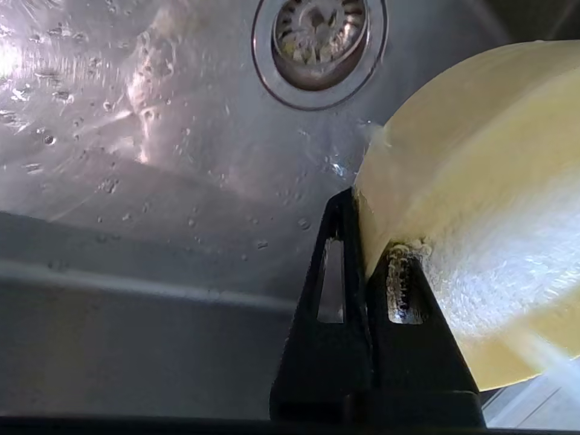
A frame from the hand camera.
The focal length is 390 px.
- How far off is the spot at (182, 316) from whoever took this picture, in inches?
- 14.3 inches
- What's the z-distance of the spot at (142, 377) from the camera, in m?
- 0.301 meters
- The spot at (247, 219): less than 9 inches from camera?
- no
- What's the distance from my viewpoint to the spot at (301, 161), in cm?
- 35.4 centimeters
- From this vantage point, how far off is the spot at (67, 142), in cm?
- 26.6 centimeters
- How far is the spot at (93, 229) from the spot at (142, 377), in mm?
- 118 millimeters
